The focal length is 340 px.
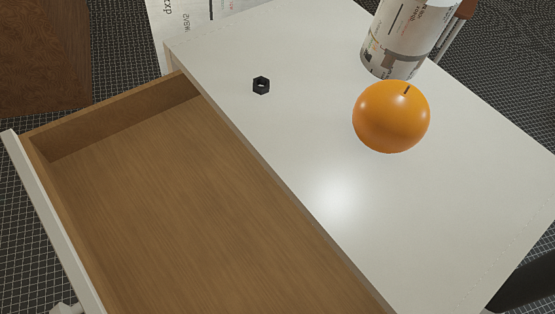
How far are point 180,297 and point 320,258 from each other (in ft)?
0.512

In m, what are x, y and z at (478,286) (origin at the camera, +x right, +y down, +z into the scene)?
(0.181, 0.117, 0.307)

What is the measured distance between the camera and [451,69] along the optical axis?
2.201 m

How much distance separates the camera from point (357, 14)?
50.9cm

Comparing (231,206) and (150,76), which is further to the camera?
(150,76)

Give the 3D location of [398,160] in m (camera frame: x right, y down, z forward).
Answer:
(0.132, 0.004, 0.373)

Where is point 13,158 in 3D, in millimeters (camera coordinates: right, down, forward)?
(-263, 2, 339)

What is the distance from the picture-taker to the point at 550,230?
5.377ft

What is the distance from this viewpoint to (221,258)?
376 mm

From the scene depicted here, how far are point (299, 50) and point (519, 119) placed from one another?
2.119 metres

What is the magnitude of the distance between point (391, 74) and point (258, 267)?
0.919ft

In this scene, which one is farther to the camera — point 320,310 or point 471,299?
point 320,310

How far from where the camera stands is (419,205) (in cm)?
34.6

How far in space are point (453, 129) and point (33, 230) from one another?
1.549 meters

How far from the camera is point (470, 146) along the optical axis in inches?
15.59

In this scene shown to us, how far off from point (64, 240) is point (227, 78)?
23.7 cm

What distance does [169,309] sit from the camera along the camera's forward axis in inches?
13.51

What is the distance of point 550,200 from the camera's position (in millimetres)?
368

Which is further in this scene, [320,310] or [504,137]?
[504,137]

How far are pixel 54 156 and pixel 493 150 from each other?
519mm

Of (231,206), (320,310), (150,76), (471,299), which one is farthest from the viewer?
(150,76)

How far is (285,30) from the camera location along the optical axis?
469 millimetres

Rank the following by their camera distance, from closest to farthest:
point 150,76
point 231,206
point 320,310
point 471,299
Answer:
1. point 471,299
2. point 320,310
3. point 231,206
4. point 150,76
